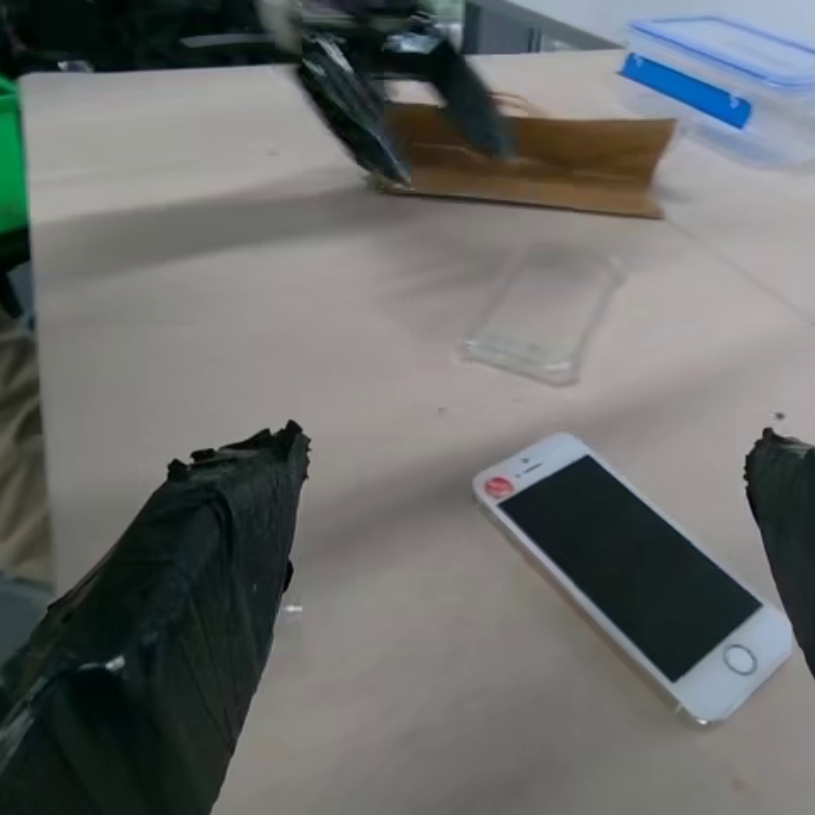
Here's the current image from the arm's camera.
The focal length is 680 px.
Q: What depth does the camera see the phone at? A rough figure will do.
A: 24cm
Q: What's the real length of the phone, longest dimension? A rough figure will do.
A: 12cm
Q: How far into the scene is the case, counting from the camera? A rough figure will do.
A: 35cm
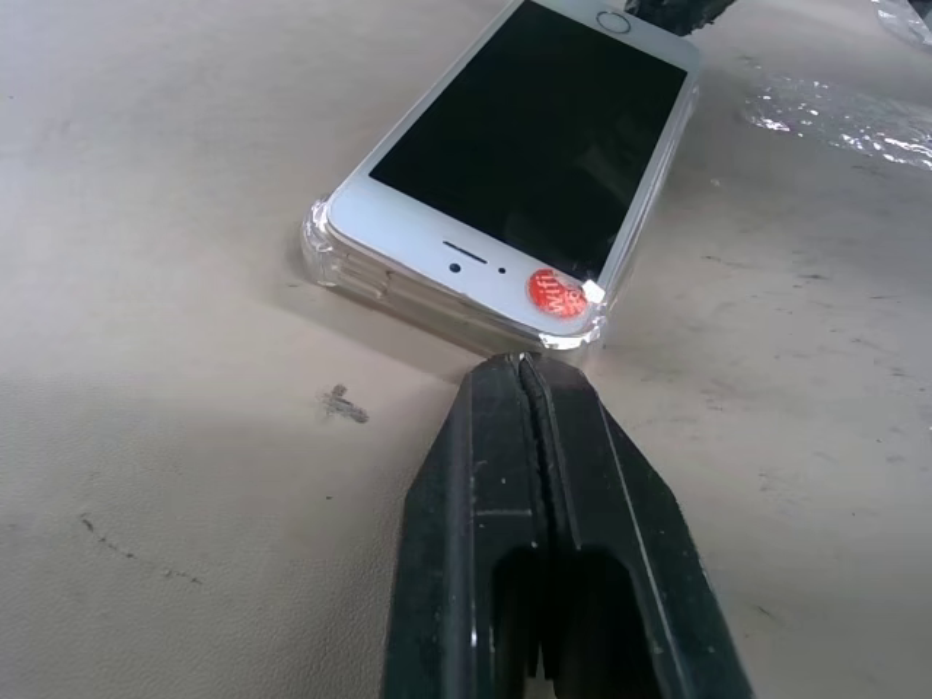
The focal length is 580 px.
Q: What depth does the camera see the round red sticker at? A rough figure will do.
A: 11cm
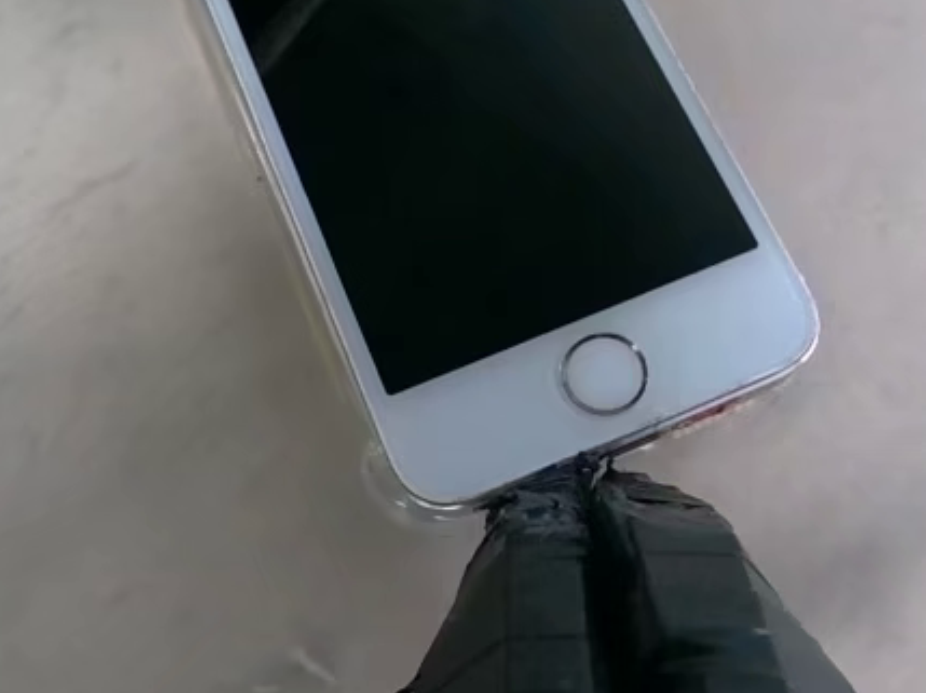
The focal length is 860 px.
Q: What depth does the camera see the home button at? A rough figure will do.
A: 10cm
